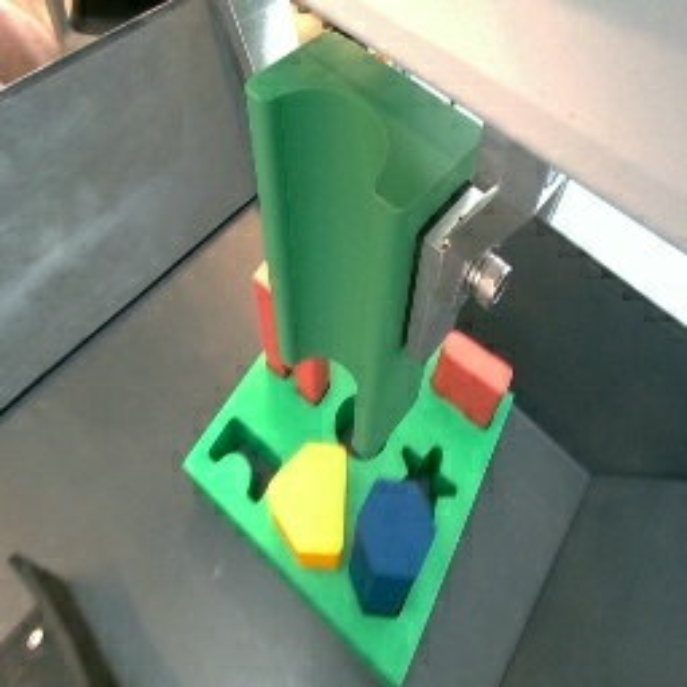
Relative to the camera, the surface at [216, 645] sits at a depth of 362 millimeters.
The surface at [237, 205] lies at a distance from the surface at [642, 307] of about 477 millimeters.
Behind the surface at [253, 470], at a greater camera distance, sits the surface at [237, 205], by 164 millimeters.
